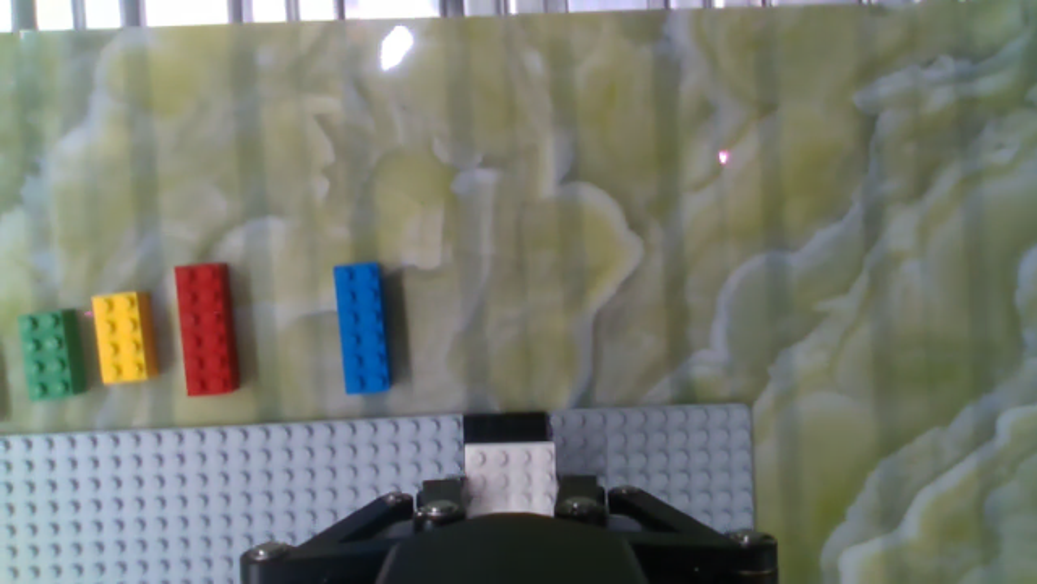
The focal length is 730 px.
Query: How wide is the blue brick at (358, 276), for grasping purposes? [cm]
Result: 1.6 cm
Query: In the real world, how long is the blue brick at (358, 276)?
Options: 4.8 cm | 17.3 cm | 2.5 cm | 9.1 cm
Result: 4.8 cm
Query: Tell me the distance from the camera to the blue brick at (358, 276).
Options: 53.6 cm | 105.8 cm | 27.2 cm
Result: 27.2 cm
